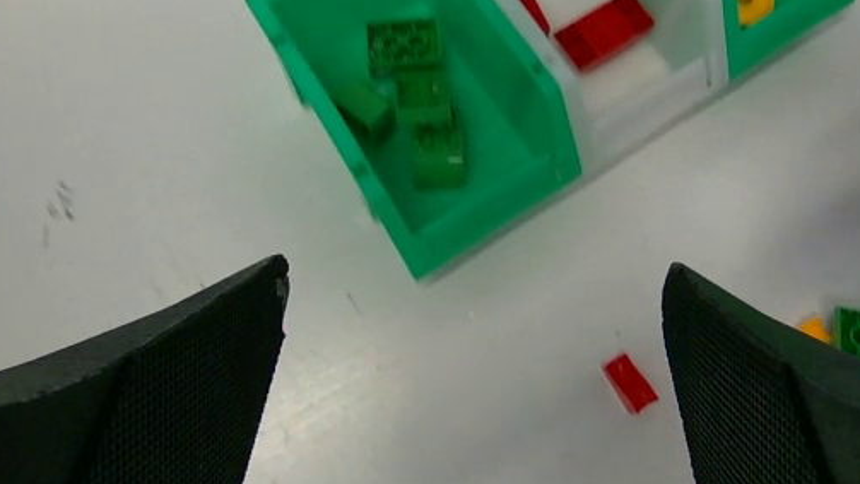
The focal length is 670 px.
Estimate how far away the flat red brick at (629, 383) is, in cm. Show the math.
Real size ≈ 3.3 cm
Endpoints: (612, 360), (647, 408)
Apparent size = √((647 − 612)² + (408 − 360)²) = 59 px
Depth = focal length × real size ÷ apparent size = 670 × 3.3 ÷ 59 = 37.5 cm
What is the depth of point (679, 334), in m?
0.13
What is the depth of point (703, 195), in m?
0.44
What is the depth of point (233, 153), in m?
0.42
